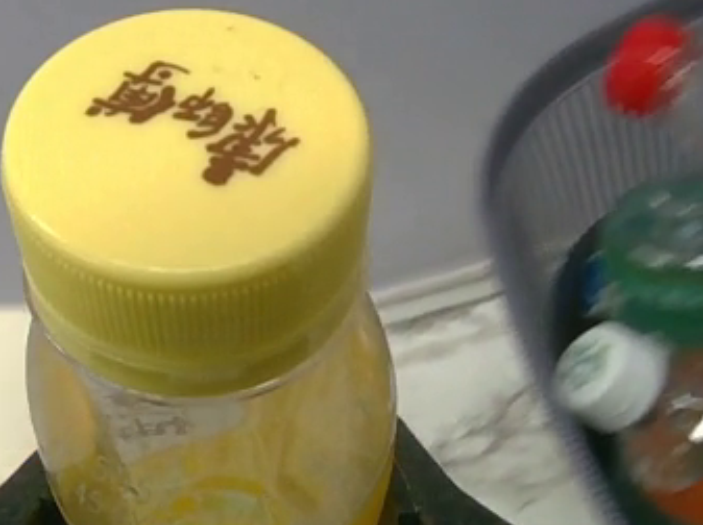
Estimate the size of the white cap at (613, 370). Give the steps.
Physical size ≈ 3.3 cm
Edge pixels: (586, 424), (633, 331)
Size in pixels = √((633 − 586)² + (424 − 331)²) = 104 px
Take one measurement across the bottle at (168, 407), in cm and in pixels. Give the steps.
Physical size ≈ 4.1 cm
Edge pixels: (32, 421), (394, 385)
Size in pixels = √((394 − 32)² + (421 − 385)²) = 364 px
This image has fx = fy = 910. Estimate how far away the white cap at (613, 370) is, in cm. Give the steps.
Distance from the camera = focal length × physical size / size in pixels = 910 × 3.3 / 104 = 28.9 cm
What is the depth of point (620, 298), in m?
0.326
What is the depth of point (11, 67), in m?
0.500
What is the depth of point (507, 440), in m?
0.596
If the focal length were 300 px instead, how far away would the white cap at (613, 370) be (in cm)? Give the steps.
Distance from the camera = focal length × physical size / size in pixels = 300 × 3.3 / 104 = 9.5 cm
